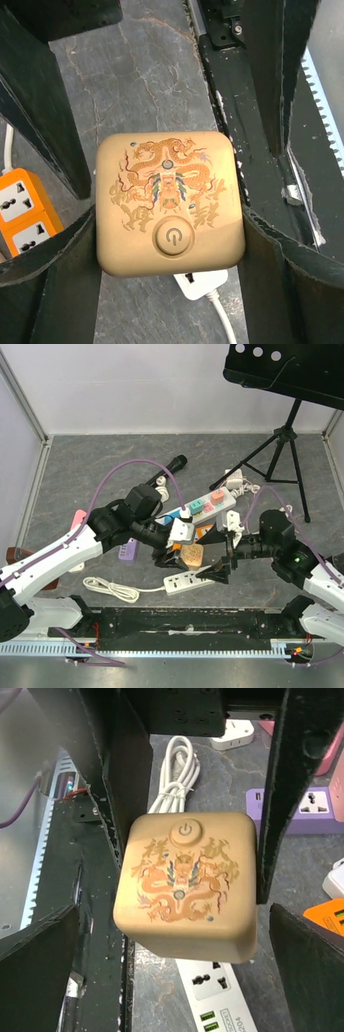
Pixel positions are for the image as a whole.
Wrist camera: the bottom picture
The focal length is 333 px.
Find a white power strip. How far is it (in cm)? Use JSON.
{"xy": [219, 1010], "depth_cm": 29.4}
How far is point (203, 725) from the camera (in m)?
0.154
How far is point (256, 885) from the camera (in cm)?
14.7
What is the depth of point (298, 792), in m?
0.114
